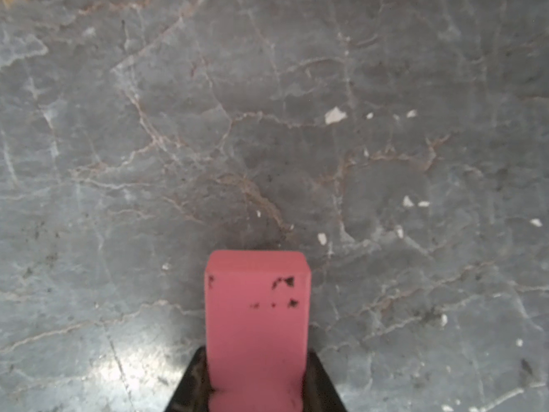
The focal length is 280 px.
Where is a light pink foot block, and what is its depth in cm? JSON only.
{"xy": [257, 285], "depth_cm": 8.4}
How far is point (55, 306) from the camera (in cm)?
9.6
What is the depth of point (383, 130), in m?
0.095
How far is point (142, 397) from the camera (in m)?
0.101
